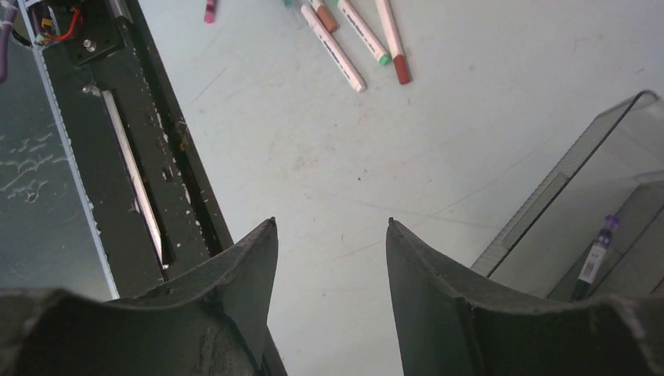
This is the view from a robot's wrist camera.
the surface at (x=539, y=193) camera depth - 26.9 centimetres
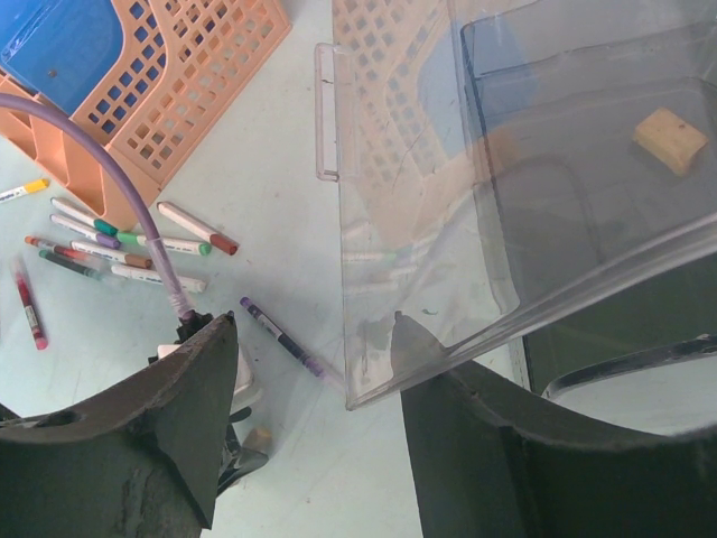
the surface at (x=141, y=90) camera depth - 55.6 centimetres
